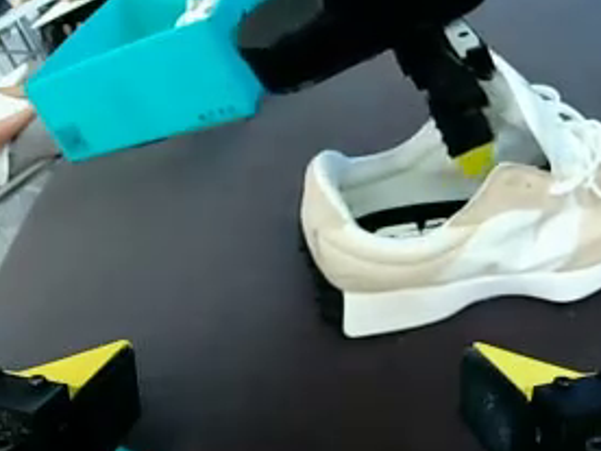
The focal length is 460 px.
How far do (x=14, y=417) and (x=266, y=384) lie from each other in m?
0.26

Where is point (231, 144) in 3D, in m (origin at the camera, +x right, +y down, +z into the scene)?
(-0.079, -0.092, 0.523)

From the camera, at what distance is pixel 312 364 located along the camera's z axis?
1.021ft

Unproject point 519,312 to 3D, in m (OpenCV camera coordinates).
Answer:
(0.148, 0.062, 0.286)

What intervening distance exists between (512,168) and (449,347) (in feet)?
0.42

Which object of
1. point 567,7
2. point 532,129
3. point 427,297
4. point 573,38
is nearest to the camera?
point 532,129

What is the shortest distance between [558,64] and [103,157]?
0.60 m

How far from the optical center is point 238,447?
28.3 cm

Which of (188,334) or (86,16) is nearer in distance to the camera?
(188,334)

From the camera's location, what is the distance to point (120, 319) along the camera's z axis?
390mm

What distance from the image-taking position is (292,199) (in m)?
0.43

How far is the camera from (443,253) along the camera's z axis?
0.25m

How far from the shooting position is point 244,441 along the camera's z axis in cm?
28.5

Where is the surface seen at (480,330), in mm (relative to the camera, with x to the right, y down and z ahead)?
(119, 72, 288)

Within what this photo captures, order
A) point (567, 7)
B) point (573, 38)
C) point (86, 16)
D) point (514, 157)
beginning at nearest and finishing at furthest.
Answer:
1. point (514, 157)
2. point (573, 38)
3. point (567, 7)
4. point (86, 16)

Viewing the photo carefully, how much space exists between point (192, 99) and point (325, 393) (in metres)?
0.38

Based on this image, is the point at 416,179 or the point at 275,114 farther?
the point at 275,114

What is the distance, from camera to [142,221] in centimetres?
47.6

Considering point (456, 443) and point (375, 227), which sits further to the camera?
point (375, 227)

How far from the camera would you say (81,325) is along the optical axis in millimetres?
397

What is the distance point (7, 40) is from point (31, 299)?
4.45 m

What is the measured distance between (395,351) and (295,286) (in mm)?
99

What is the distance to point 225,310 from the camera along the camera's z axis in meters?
0.37
